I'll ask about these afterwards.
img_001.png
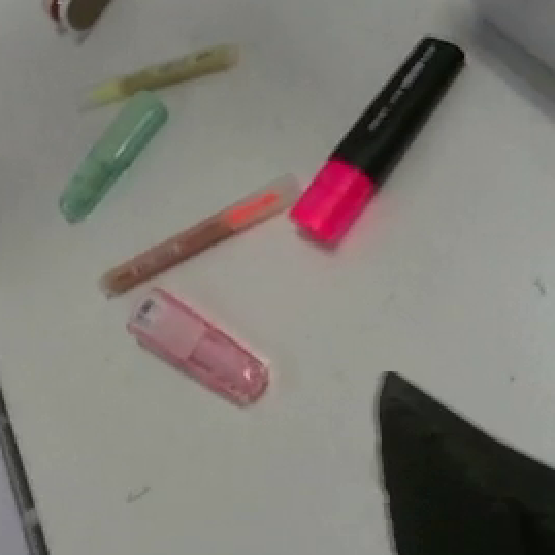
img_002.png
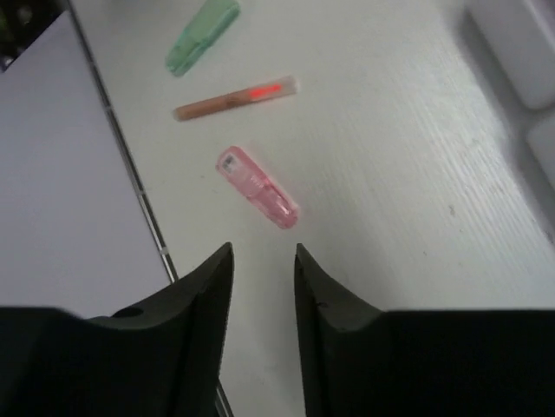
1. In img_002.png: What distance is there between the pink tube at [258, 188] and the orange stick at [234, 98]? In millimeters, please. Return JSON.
{"value_mm": 79}
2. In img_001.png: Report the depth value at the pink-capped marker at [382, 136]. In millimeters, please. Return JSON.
{"value_mm": 354}
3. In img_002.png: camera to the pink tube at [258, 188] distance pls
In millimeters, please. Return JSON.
{"value_mm": 288}
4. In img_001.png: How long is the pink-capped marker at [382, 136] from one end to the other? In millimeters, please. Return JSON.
{"value_mm": 106}
